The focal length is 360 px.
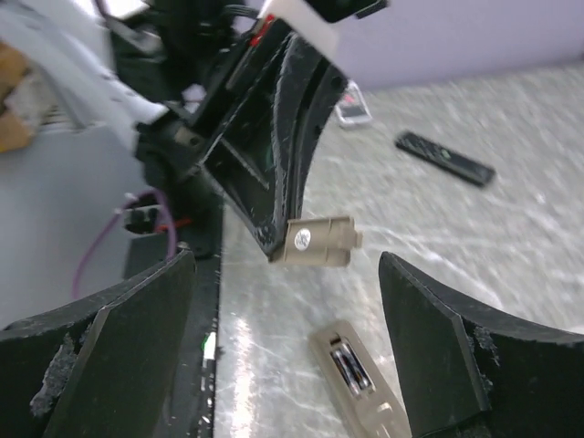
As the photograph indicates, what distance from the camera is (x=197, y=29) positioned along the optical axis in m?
0.26

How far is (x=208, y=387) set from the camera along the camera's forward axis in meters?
0.36

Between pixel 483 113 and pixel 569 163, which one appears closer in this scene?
pixel 569 163

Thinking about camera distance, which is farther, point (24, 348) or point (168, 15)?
point (168, 15)

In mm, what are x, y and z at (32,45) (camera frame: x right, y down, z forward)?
(-286, -185, 382)

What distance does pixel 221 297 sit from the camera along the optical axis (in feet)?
1.40

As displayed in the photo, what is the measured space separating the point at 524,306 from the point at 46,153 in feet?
2.59

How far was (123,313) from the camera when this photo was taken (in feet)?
0.30

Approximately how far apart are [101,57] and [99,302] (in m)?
0.31

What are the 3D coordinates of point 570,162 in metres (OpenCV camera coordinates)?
(0.398, -0.079, 0.520)

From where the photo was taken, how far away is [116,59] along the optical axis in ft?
1.02

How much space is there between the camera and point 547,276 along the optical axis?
40.5cm

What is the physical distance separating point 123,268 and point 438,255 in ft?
1.30

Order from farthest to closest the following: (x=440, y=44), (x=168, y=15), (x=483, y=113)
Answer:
1. (x=440, y=44)
2. (x=483, y=113)
3. (x=168, y=15)

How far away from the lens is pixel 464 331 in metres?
0.07

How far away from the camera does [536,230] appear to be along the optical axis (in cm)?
44.8

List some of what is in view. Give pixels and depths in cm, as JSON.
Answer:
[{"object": "thin beige battery cover", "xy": [320, 242], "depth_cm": 17.3}]

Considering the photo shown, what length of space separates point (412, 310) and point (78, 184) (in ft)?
2.07
